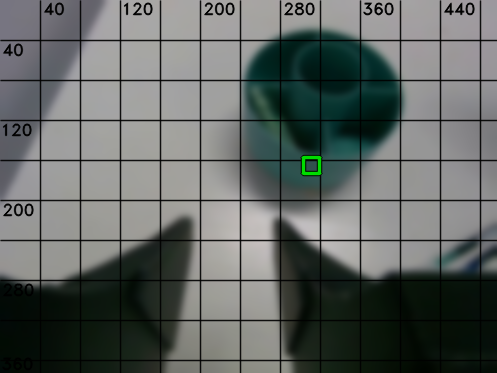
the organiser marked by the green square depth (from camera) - 26.6 cm
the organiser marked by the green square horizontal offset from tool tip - Right: 6.4 cm
